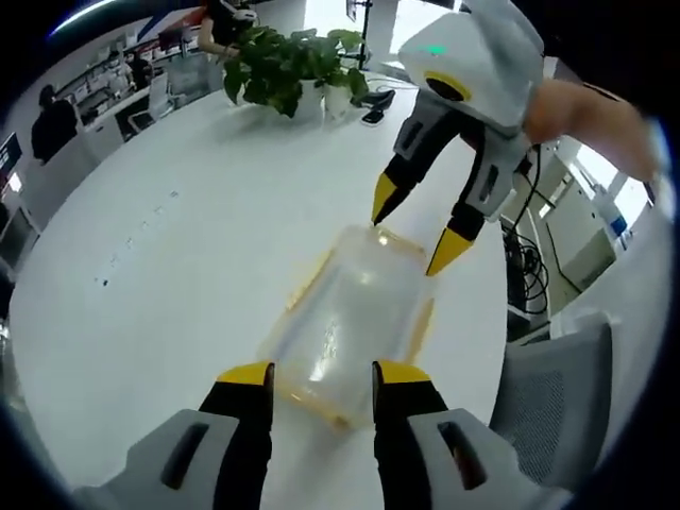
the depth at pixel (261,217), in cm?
About 31.5cm from the camera.
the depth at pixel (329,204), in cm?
About 34.4cm from the camera.
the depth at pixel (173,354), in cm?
About 19.2cm from the camera.
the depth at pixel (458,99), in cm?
About 8.8cm from the camera.
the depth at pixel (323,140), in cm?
About 46.3cm from the camera.
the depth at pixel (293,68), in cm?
About 35.0cm from the camera.
